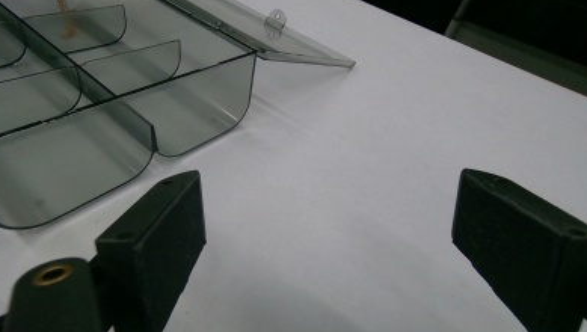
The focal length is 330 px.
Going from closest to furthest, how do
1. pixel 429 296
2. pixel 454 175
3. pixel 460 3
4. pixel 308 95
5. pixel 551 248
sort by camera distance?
pixel 551 248, pixel 429 296, pixel 454 175, pixel 308 95, pixel 460 3

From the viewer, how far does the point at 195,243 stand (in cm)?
8.2

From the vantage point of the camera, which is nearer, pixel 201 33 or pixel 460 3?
pixel 201 33

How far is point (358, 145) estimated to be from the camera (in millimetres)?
198

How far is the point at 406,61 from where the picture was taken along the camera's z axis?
1.007 feet

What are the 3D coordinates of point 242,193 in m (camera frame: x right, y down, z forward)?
(-0.024, 0.013, 0.155)

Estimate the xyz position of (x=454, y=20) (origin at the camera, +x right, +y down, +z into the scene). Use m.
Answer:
(0.749, -0.676, 1.493)

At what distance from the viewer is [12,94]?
0.477ft

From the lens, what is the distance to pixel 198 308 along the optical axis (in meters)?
0.115

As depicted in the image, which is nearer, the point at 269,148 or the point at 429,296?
the point at 429,296

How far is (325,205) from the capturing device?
159 millimetres

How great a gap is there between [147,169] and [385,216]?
0.116m

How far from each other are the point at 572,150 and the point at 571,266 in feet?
0.799

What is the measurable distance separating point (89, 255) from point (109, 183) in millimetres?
30

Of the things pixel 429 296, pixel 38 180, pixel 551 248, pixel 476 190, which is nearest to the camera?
pixel 551 248

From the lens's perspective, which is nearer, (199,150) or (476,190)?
(476,190)

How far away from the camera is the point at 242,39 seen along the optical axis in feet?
0.561

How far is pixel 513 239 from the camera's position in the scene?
0.072 metres

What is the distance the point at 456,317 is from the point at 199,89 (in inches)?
5.65

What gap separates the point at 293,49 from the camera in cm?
27.7

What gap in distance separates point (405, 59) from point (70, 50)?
268mm

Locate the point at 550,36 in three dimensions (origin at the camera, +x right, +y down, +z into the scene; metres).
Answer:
(1.099, -0.553, 1.369)
